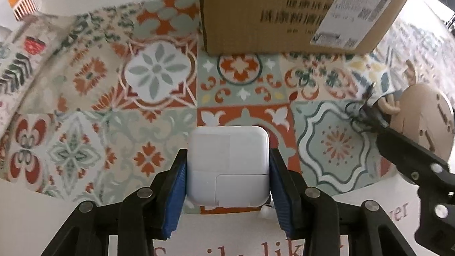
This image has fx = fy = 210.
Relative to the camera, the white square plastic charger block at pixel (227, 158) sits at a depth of 4.1 inches.
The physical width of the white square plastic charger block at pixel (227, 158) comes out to 1.7 inches.
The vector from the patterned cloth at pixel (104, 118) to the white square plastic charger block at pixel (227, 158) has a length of 6.2 inches.
